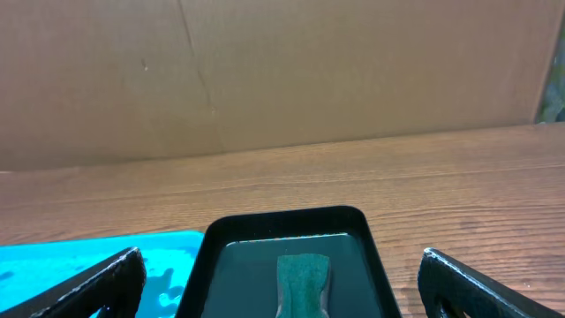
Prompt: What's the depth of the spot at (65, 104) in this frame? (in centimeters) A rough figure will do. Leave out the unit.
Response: 62

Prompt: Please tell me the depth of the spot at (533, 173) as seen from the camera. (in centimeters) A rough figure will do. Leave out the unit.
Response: 43

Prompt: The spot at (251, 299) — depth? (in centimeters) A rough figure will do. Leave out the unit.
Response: 29

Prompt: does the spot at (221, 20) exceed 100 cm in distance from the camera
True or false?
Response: False.

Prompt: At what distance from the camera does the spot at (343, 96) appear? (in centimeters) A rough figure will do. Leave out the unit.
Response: 57

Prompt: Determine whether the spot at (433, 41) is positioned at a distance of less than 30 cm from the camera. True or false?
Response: False.

